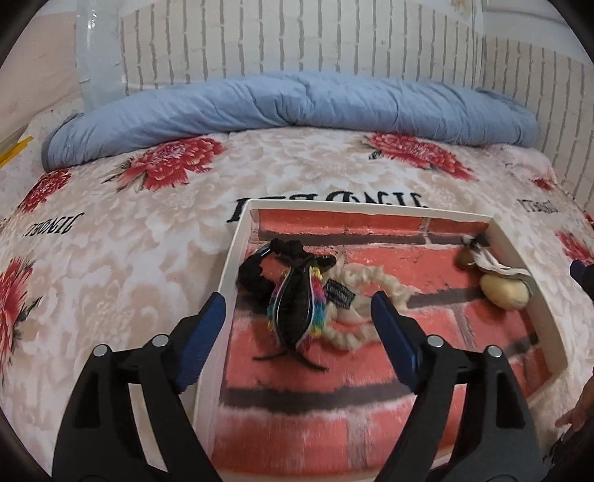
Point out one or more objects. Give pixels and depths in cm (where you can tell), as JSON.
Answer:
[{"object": "cream twisted rope band", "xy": [356, 282]}, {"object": "shallow white box", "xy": [238, 256], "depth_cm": 19.3}, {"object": "black scrunchie", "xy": [256, 274], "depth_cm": 17.8}, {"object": "rolled blue quilt", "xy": [297, 104], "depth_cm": 50.8}]

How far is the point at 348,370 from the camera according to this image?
13.8cm

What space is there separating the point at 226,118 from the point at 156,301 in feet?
1.613

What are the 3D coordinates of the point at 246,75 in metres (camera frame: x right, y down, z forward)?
(-0.211, -0.675, 0.772)

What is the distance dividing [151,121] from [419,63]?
1.139 meters

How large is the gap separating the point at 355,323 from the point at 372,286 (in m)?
0.031

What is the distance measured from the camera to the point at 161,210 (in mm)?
279

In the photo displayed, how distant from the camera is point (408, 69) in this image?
77.2 centimetres

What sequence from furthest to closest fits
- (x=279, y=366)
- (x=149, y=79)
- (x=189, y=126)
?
1. (x=149, y=79)
2. (x=189, y=126)
3. (x=279, y=366)

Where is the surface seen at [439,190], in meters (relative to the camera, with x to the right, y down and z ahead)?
(0.239, -0.077, 0.329)

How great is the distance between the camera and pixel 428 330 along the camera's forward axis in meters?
0.159

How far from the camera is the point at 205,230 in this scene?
9.86 inches

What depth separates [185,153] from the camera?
432 millimetres

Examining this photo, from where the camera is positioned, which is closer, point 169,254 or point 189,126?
point 169,254

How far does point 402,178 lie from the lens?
1.144 ft

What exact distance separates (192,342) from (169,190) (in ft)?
1.045

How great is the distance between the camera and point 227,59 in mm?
710

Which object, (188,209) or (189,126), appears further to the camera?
(189,126)
